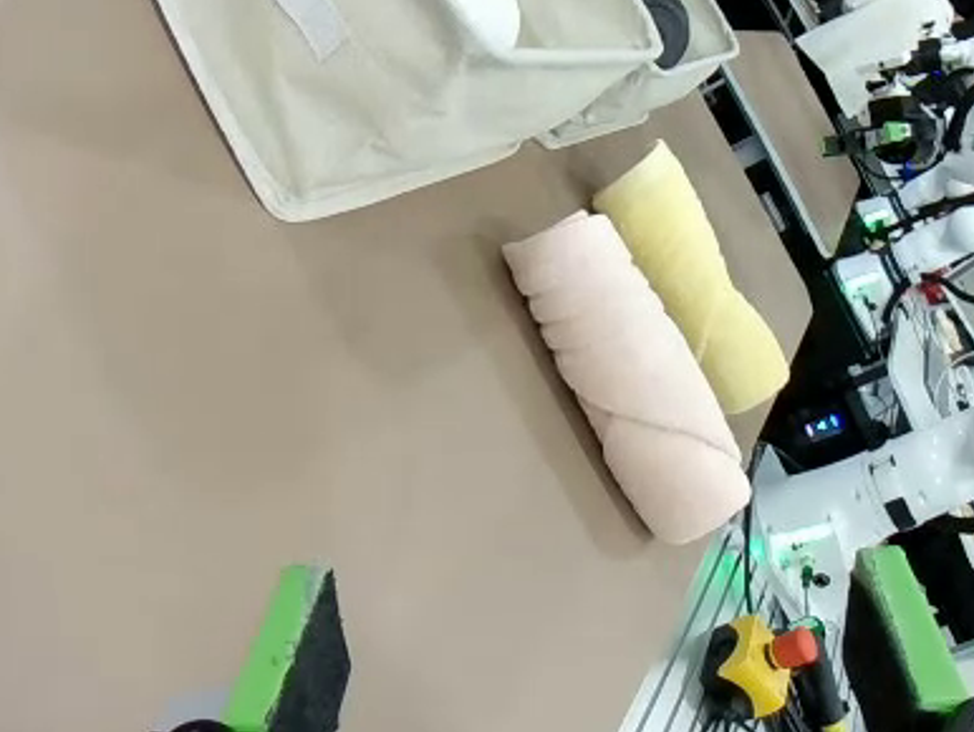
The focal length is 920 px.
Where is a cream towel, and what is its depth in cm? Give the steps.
Location: (621, 369)
Edges: (555, 225), (710, 528)
Size in pixels = sqrt((710 - 555)^2 + (528 - 225)^2) = 340 px
True size: about 20.8 cm
Distance = focal length * true size / size in pixels = 920 * 20.8 / 340 = 56.3 cm
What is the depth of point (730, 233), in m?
1.015
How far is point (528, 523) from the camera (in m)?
0.479
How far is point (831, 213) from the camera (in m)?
2.229
